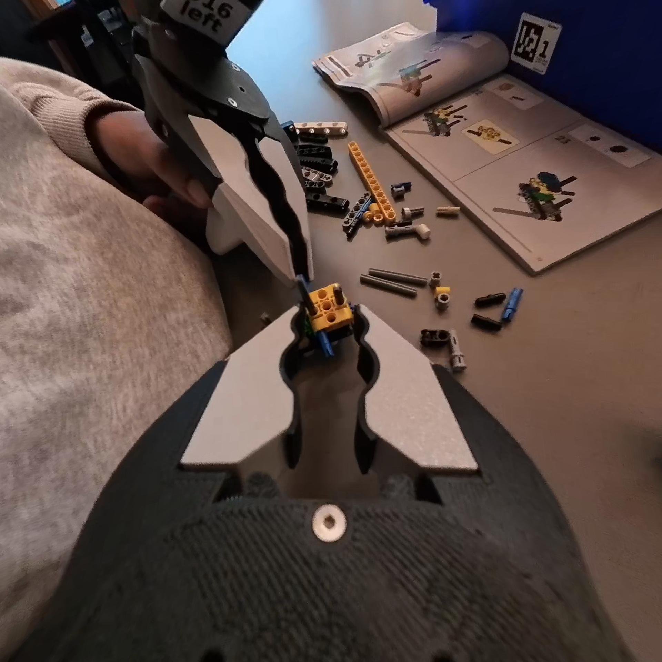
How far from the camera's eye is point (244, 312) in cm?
20.2

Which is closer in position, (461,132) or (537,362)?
(537,362)

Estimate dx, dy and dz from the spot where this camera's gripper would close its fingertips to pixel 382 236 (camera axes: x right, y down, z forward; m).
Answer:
(0.039, -0.057, 0.056)

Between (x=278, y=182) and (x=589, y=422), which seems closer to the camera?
(x=589, y=422)

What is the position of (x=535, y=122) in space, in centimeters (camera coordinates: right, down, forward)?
(16.6, -16.9, 22.5)

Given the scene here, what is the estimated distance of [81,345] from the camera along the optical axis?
0.461 feet

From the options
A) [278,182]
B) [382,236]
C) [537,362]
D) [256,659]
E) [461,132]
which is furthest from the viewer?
[461,132]

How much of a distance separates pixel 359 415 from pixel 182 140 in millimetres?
154

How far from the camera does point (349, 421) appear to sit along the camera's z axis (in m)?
0.16

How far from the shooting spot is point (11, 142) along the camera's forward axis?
0.16 metres

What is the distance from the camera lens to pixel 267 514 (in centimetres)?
5.1

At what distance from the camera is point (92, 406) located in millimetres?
135

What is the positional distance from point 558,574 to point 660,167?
0.28 metres

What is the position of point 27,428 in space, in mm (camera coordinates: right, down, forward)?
(-128, 41, 117)

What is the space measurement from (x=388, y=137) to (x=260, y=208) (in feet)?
0.57

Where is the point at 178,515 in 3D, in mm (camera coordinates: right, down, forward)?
(-30, 36, 54)

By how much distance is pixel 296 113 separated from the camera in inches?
11.93

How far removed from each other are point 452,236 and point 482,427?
163mm

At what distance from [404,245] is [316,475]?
0.16m

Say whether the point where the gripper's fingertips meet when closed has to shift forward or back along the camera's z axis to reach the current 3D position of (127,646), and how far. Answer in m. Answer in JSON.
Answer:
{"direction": "back", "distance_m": 0.115}

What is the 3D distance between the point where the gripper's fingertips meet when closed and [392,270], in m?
0.07

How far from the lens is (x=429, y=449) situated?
0.219ft

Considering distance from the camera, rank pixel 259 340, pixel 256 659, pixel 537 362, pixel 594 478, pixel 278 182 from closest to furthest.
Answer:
pixel 256 659, pixel 259 340, pixel 594 478, pixel 537 362, pixel 278 182

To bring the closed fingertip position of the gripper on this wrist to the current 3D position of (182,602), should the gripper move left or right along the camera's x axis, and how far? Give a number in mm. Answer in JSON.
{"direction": "left", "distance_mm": 22}

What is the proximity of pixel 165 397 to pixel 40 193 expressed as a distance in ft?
0.44

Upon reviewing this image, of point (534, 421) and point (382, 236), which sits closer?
point (534, 421)

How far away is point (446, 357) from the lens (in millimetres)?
162
